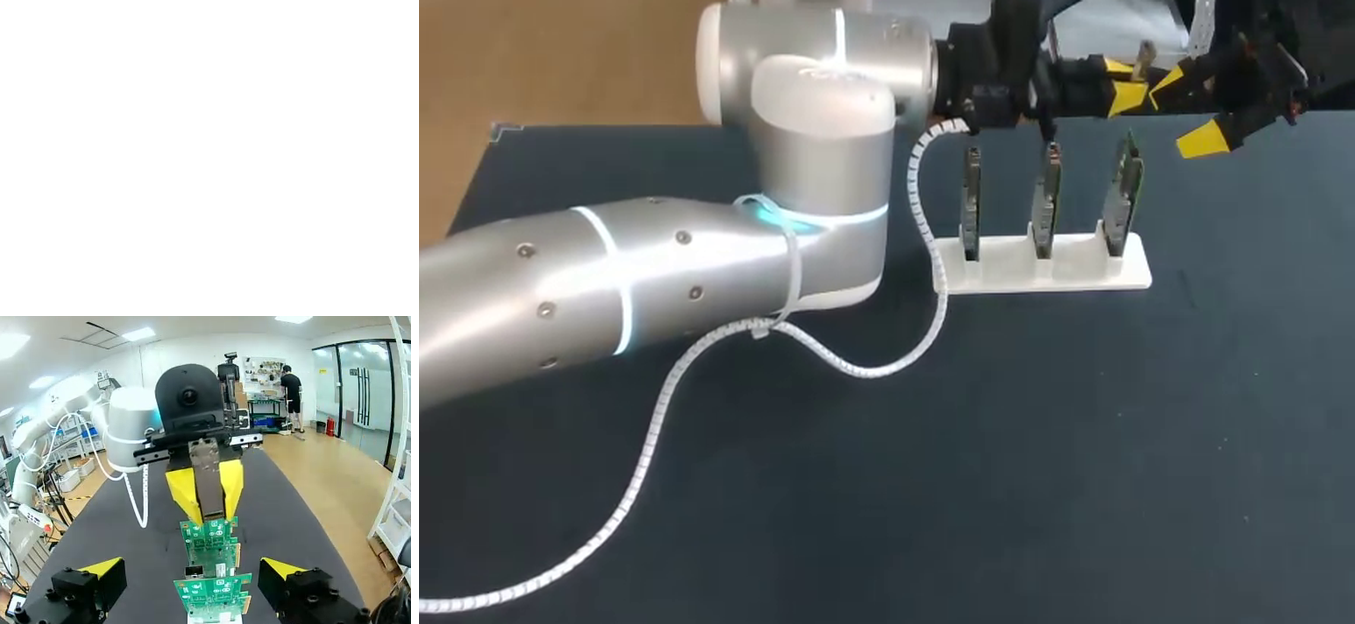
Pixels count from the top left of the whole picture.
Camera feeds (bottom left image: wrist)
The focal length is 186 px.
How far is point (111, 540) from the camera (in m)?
0.406
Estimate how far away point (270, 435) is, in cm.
343.6
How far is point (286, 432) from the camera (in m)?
3.394
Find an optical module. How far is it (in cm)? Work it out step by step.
Location: (209, 468)
Edge pixels: (194, 481), (220, 477)
Size in pixels = √((220 − 194)² + (481 − 477)²) = 26 px
Physical size ≈ 1.4 cm
Depth = focal length × physical size / size in pixels = 186 × 1.4 / 26 = 10.0 cm
